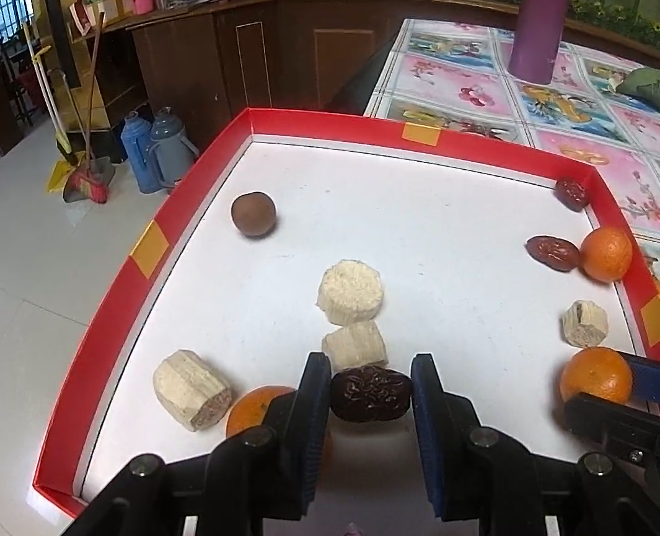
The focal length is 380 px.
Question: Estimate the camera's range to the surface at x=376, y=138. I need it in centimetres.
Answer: ~25.3 centimetres.

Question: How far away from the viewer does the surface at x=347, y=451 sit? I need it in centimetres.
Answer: ~13.3 centimetres.

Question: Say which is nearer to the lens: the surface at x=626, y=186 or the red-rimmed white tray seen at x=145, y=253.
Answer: The red-rimmed white tray seen at x=145, y=253.

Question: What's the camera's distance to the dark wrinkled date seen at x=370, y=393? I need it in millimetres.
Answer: ~115 millimetres.

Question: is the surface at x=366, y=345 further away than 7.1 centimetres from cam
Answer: Yep.

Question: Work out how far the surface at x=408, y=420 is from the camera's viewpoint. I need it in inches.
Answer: ~5.5 inches.

